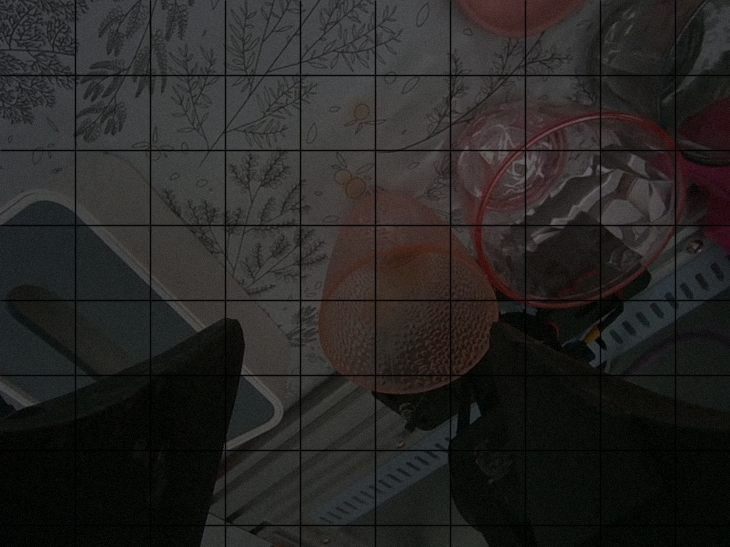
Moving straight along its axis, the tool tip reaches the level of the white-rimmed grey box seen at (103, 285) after 53 mm.
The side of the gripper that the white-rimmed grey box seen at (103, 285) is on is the left.
